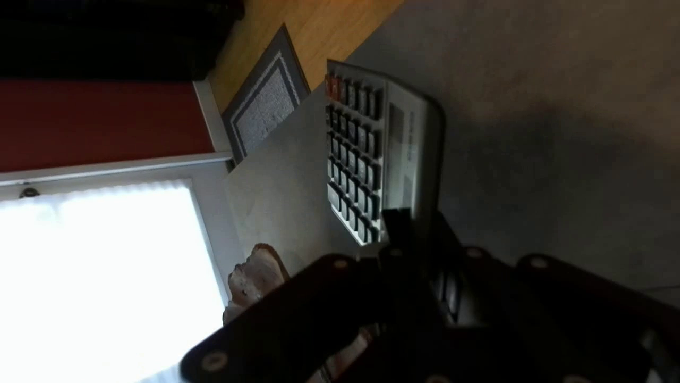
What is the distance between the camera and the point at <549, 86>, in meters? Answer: 0.220 m
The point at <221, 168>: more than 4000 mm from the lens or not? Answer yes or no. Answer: no
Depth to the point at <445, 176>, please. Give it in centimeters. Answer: 28.0 cm
